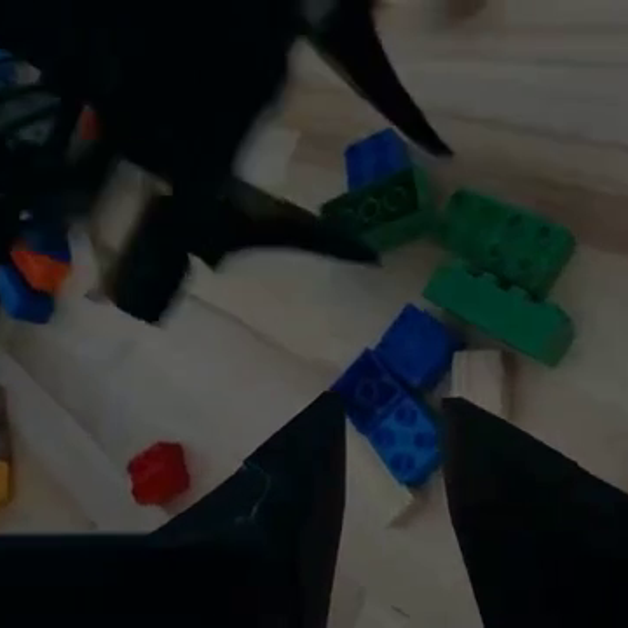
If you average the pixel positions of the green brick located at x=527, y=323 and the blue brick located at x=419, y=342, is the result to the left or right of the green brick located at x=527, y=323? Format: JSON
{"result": "left"}
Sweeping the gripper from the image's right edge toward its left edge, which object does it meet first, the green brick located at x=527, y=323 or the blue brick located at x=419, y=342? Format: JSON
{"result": "the green brick"}
